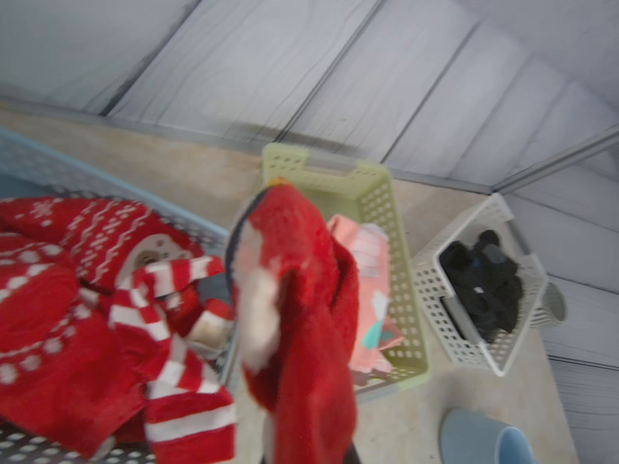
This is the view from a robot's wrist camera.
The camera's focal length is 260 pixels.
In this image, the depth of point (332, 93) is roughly 37cm.
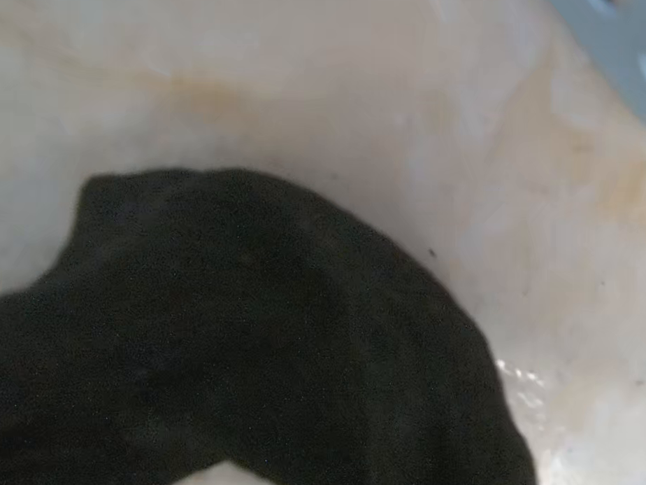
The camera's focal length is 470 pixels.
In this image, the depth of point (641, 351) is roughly 9cm.
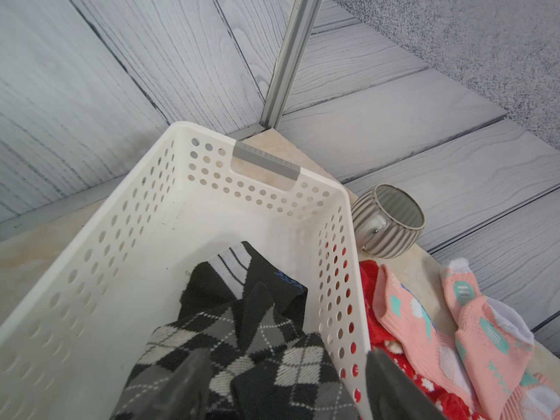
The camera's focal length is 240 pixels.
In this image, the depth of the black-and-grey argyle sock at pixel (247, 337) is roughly 17cm.
